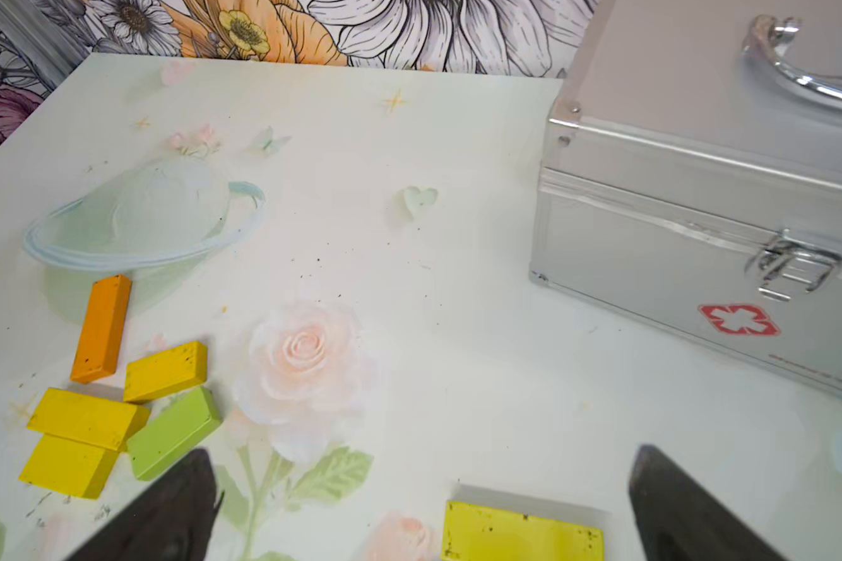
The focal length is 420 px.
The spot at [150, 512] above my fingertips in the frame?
No.

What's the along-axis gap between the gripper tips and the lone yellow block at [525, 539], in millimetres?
76 millimetres.

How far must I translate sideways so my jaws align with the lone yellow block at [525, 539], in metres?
Right 0.06 metres.

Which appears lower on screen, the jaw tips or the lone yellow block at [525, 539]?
The lone yellow block at [525, 539].

